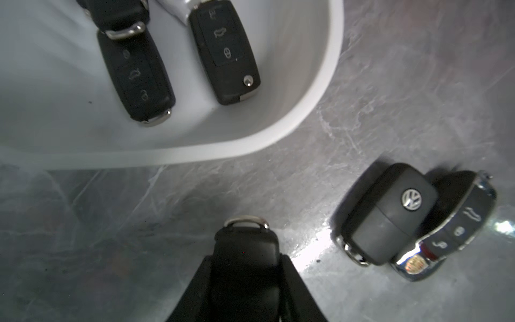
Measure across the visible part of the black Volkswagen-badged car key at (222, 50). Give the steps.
Actual span ~ 3.4 cm
Edge pixels: (201, 59), (248, 41)
Span in the image = sqrt((248 - 201)**2 + (59 - 41)**2) = 50 px
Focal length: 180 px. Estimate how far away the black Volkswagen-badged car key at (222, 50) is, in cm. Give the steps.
Depth = focal length * actual span / span in the image = 180 * 3.4 / 50 = 12.2 cm
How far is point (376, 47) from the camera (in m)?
0.135
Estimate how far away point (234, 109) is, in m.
0.130
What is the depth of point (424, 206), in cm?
11.3
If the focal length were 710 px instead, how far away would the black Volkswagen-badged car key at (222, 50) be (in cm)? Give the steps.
Depth = focal length * actual span / span in the image = 710 * 3.4 / 50 = 48.3 cm
